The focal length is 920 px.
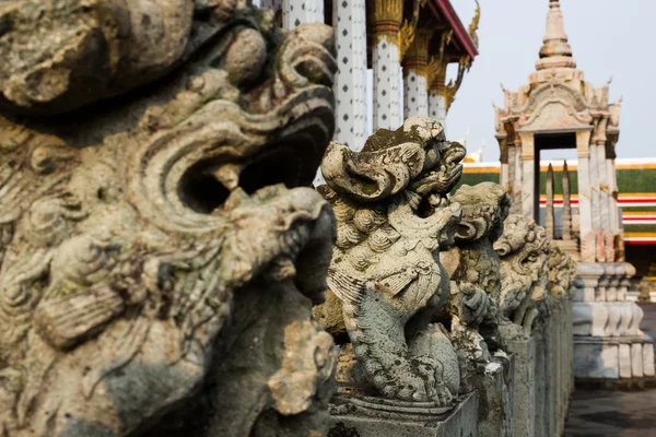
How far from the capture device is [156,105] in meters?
1.54

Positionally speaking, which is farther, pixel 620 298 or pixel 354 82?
pixel 620 298

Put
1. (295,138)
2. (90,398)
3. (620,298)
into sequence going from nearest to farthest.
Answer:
(90,398) → (295,138) → (620,298)

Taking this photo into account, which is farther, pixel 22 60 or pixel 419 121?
pixel 419 121

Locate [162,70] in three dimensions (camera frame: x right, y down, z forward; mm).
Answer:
(-270, -241, 1493)

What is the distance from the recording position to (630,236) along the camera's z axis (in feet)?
93.4

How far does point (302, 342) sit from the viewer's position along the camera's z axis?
5.26ft

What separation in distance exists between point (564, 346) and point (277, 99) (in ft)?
31.2

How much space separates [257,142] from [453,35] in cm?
1753

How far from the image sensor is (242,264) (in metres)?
1.44

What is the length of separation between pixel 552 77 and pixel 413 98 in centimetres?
253

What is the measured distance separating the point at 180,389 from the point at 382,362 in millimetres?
1504

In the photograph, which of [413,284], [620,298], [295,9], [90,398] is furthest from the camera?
[620,298]

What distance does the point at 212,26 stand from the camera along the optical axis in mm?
1563

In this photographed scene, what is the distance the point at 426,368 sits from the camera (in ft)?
9.24

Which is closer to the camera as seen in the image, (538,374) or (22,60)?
(22,60)

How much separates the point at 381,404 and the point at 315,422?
107 centimetres

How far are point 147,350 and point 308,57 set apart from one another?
0.60 meters

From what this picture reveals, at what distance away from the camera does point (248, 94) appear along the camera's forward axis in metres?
1.60

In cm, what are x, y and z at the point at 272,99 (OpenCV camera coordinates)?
(-10, -21, 159)

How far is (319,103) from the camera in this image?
64.2 inches

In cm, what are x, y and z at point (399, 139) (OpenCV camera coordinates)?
(25, -28, 318)

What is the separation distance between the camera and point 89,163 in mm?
1531
